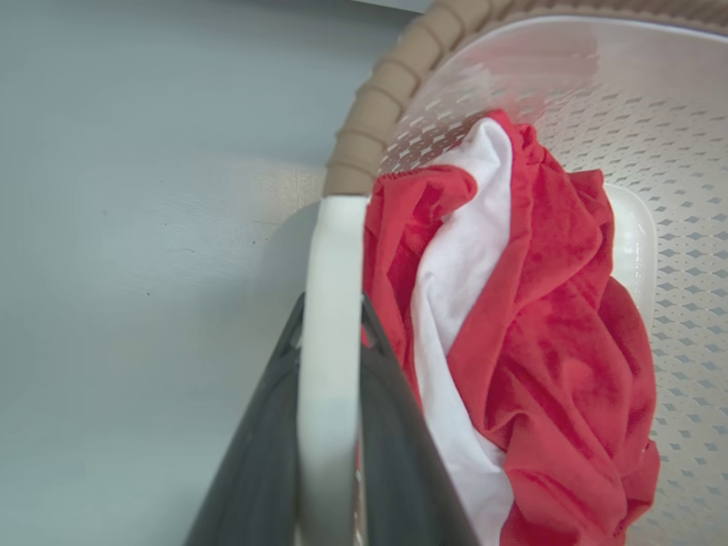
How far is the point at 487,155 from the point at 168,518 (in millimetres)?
252

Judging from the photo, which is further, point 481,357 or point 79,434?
point 79,434

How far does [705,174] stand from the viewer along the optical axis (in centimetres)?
19.3

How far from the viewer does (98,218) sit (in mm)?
184

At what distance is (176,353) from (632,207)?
285 mm

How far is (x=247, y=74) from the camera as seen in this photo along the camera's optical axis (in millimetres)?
198

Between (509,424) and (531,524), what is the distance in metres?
0.04

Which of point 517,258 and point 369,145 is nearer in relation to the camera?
point 369,145

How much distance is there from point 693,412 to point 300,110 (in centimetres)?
29.0

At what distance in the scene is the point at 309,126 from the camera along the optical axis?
0.21 meters

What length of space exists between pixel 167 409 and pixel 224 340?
49 mm

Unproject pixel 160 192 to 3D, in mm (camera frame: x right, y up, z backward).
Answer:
(-110, 43, -192)

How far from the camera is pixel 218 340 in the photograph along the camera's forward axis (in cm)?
20.5

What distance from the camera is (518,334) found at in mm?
148

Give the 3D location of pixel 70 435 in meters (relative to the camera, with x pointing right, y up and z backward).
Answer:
(-0.159, -0.089, -0.187)

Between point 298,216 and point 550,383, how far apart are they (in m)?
0.14

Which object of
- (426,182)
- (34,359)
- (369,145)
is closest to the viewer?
(369,145)

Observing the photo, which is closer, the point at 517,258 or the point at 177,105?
the point at 517,258

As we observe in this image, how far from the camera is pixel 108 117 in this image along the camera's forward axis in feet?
0.60

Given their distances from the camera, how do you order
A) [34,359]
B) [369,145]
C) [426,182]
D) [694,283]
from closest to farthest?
[369,145], [426,182], [34,359], [694,283]

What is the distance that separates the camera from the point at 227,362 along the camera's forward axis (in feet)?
0.68

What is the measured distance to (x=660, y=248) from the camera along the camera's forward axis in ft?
0.81

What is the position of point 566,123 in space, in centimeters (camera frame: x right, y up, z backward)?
(8.6, 6.3, -16.3)
